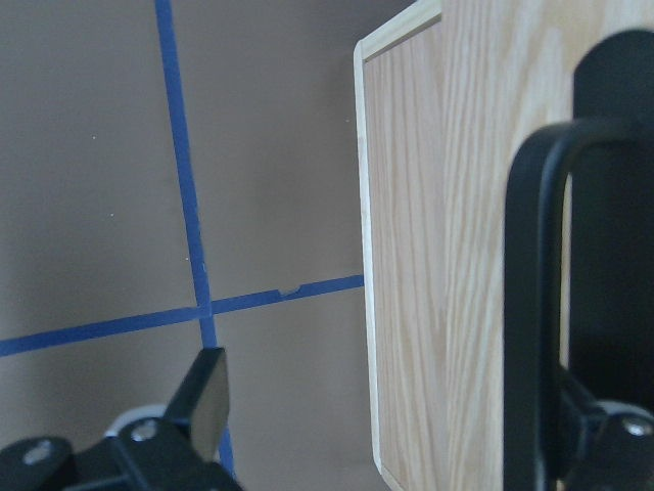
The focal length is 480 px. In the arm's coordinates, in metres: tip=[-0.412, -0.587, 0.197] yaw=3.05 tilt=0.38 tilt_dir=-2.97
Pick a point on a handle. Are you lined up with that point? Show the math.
Handle: at (530, 308)
Going straight down, the gripper lands at: (258, 270)
Error right in the picture ≈ 0.017 m
Error up in the picture ≈ 0.029 m, after correcting for the viewing angle (in raw pixels, the point is below the landing spot)
Picture right, in the arm's axes = (cos(yaw), sin(yaw)) = (cos(3.05), sin(3.05)) = (-0.996, 0.091)
Picture up, in the arm's axes = (-sin(yaw), cos(yaw)) = (-0.091, -0.996)
Move = error right × picture right + error up × picture up = 0.017 × (-0.996, 0.091) + 0.029 × (-0.091, -0.996) = (-0.020, -0.027) m
New position = tip + move = (-0.412, -0.587) + (-0.020, -0.027) = (-0.432, -0.614) m
Length of the move = √((-0.020)² + (-0.027)²) = 0.034 m
Lined up (within 0.02 m)? 0.034 ≥ 0.02, so no
